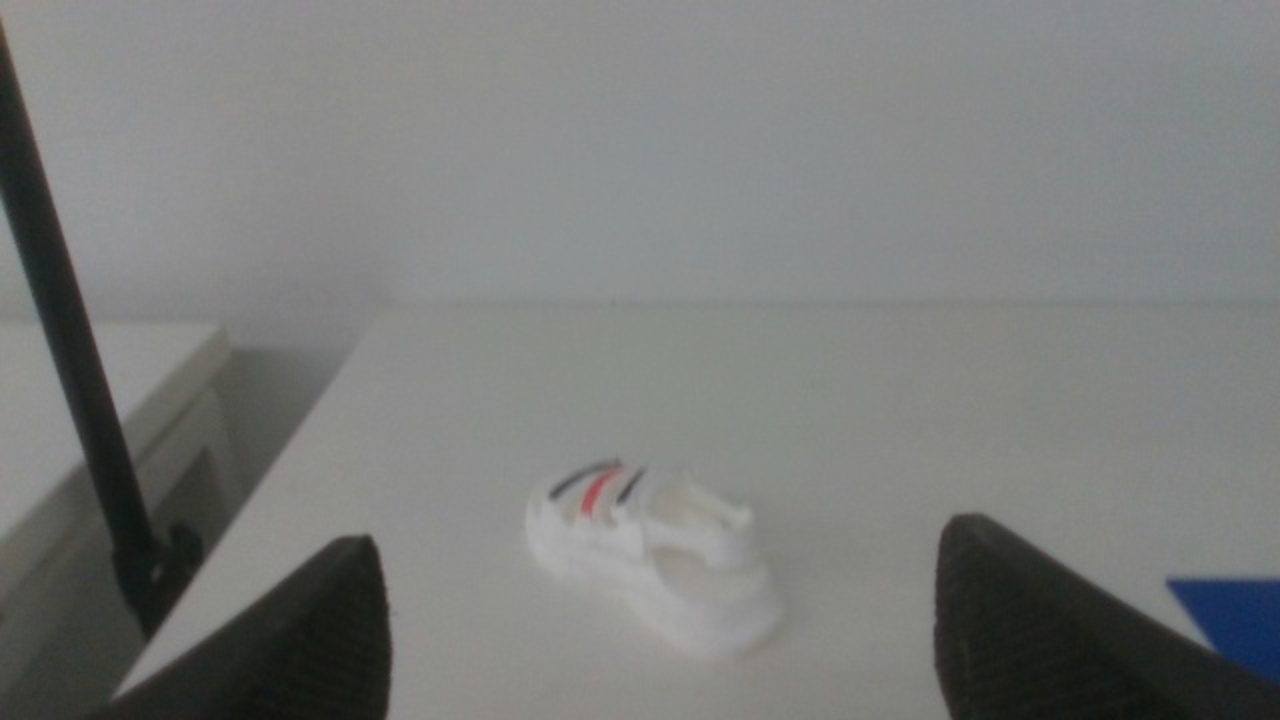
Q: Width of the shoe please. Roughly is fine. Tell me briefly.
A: The shoe is approximately 6 cm in width.
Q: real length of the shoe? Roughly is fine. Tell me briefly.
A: The estimated length of the shoe is 11 cm.
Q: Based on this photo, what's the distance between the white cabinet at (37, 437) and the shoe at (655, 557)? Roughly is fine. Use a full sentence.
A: The estimated distance from the shoe to the white cabinet is 38 cm.
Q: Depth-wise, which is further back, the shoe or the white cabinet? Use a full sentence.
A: Between the shoe and the white cabinet, the object deeper in the scene is the white cabinet.
